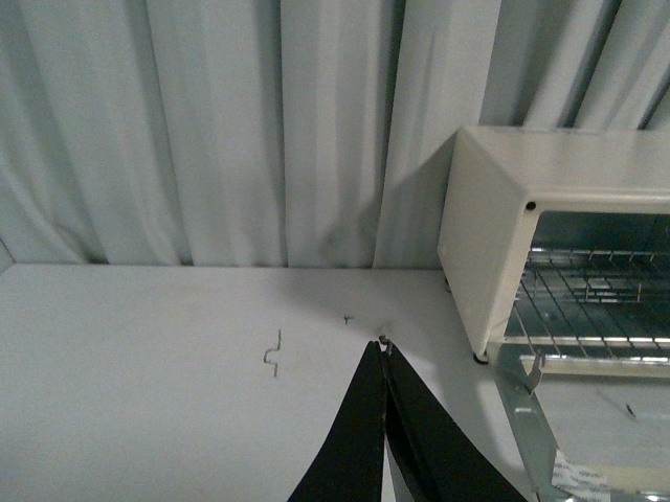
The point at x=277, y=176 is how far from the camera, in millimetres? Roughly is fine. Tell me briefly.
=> Maybe 498 mm.
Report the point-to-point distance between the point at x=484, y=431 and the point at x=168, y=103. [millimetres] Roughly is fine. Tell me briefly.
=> 448 mm
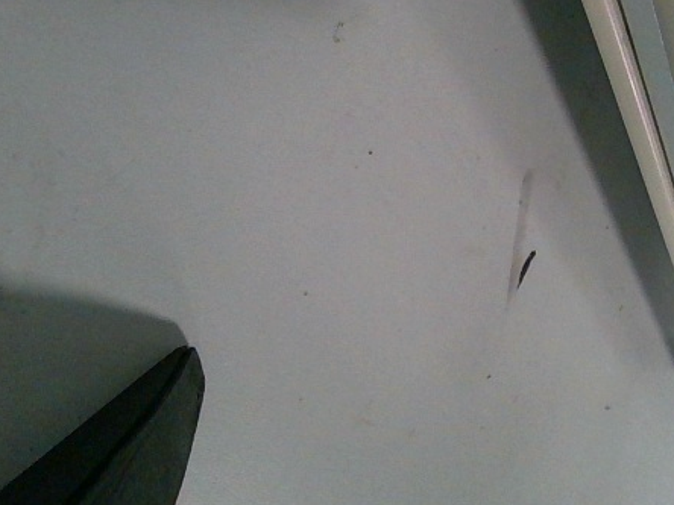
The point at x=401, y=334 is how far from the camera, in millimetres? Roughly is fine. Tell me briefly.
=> Maybe 141 mm.
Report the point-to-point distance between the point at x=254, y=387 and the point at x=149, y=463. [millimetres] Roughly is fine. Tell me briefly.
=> 30 mm
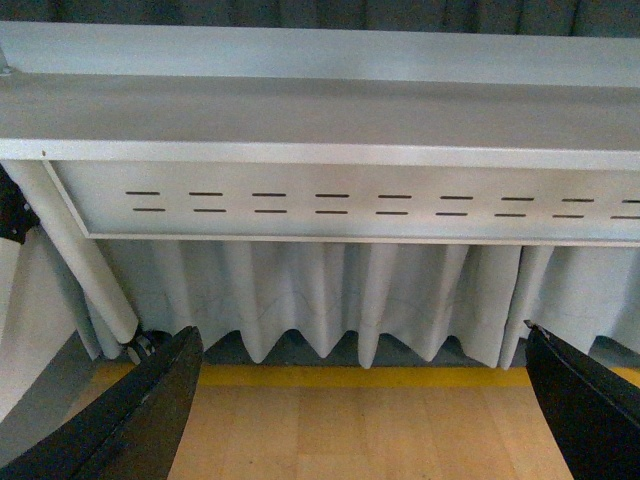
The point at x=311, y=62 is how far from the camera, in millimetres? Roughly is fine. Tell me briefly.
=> Maybe 529 mm.
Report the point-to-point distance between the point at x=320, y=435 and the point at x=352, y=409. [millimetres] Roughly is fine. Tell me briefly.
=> 77 mm
